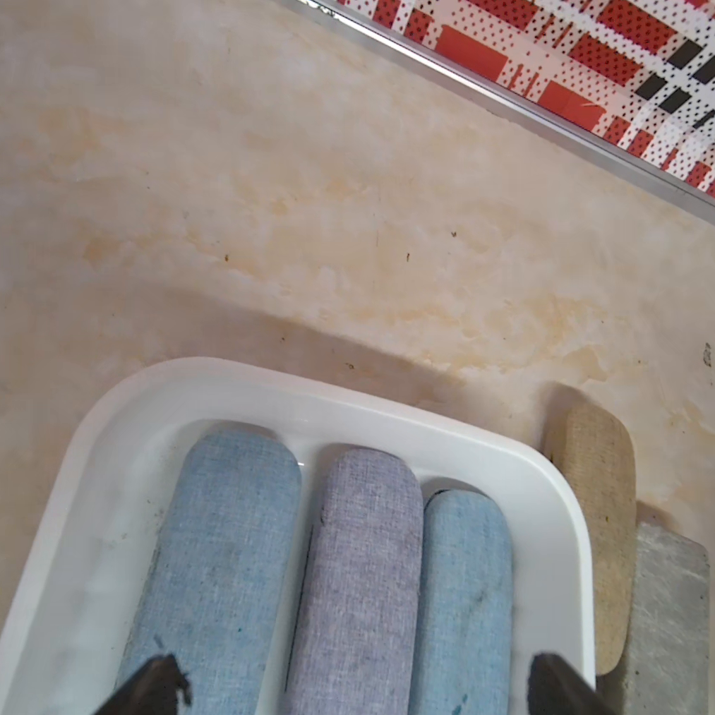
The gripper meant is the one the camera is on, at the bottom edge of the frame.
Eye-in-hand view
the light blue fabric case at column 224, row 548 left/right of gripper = left
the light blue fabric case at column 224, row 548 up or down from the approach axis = down
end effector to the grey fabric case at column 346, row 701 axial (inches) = 3.0
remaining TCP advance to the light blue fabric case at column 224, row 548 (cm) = 10.5
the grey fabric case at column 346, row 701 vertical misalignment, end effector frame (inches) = down 4.8
